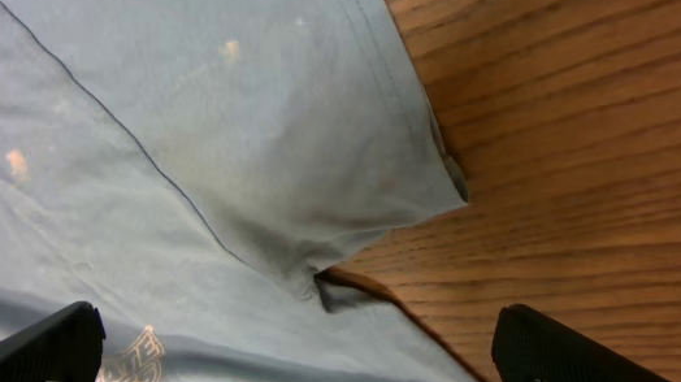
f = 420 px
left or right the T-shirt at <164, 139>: left
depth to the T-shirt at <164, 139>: 20.3 cm
